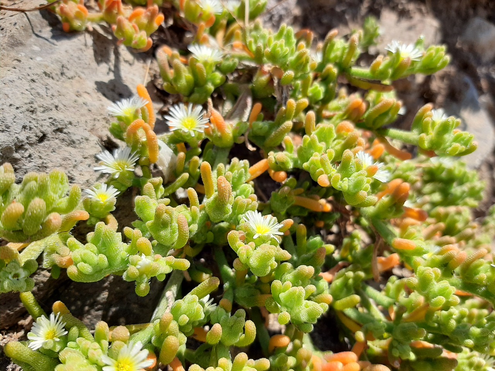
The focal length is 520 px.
Question: Looking at this photo, what's the depth of the white daisy-like flower seen at (x=116, y=162)? A rough figure will do. Answer in a sentence.
Answer: I'd estimate 6 in.

Question: From the camera's point of view, how much farther is the spot at (x=27, y=12) than the plant stem seen at (x=160, y=307)? A rough figure will do. Answer in a sentence.
Answer: The spot at (x=27, y=12) sits 1 in further back.

Question: Between the spot at (x=197, y=96) and the spot at (x=28, y=153), what's closest to the camera? Answer in a sentence.
Answer: Pretty sure it's the spot at (x=28, y=153).

Question: Please determine how far apart the white daisy-like flower seen at (x=116, y=162) and the orange-tipped shoot seen at (x=148, y=105) are. A rough figure will do. Tell me briefly.
Answer: Around 1 in, point to point.

Question: Distance between the spot at (x=27, y=12) and the plant stem seen at (x=160, y=307) please
A rough figure will do. Tell me briefly.
Answer: Around 4 in.

Question: The orange-tipped shoot seen at (x=148, y=105) is how far from the camera? A rough figure will do. Tell me briefly.
Answer: Close to 7 in.

Question: How far is the spot at (x=2, y=42) from me, looking through this camera? A rough figure will do. Answer in a sentence.
Answer: The camera is 7 in from the spot at (x=2, y=42).

Question: What's the length of the vector from the spot at (x=197, y=96) to the spot at (x=28, y=153)? A rough figure will do. Tell me briefly.
Answer: Best guess: 2 in.

